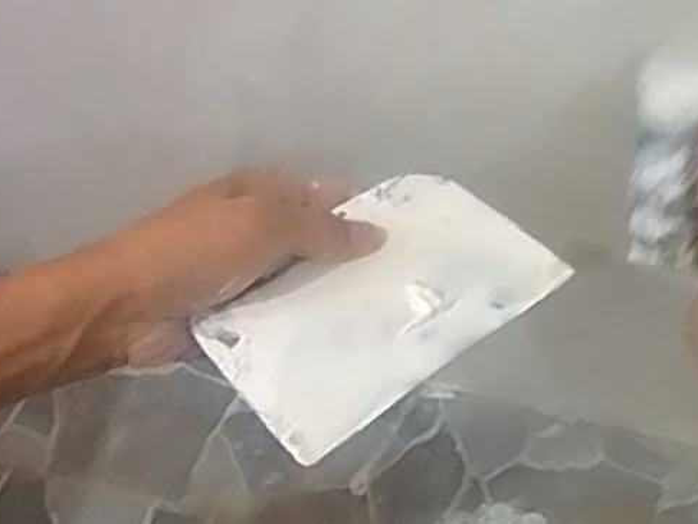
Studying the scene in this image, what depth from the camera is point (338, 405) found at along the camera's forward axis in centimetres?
30.9

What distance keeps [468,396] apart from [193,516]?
0.280 metres

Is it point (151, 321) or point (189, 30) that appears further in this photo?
point (189, 30)

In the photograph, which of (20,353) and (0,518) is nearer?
(20,353)

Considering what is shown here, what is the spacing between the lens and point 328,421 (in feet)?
0.999

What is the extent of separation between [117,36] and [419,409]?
0.461 meters

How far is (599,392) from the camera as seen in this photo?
2.565 ft

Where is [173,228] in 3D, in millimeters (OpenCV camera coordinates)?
(-70, -14, 323)

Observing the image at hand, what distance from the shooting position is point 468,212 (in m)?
0.381

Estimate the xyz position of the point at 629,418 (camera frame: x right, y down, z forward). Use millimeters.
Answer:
(261, 146, 774)

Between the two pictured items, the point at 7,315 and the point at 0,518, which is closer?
the point at 7,315

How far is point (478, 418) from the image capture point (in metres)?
0.778

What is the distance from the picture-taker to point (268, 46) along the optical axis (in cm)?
42.5

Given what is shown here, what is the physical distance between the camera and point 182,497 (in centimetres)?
71.2

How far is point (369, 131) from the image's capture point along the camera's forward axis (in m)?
0.460

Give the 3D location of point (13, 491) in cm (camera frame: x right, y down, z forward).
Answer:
(-29.3, 20.1, 69.7)

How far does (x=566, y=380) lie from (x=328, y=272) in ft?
1.631

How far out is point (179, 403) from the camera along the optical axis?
743mm

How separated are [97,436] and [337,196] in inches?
17.65

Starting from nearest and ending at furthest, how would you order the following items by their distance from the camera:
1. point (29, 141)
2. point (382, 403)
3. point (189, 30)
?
point (382, 403), point (189, 30), point (29, 141)

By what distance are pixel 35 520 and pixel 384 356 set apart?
0.500 meters

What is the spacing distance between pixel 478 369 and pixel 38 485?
16.50 inches

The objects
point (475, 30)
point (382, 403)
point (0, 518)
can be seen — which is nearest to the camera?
point (382, 403)
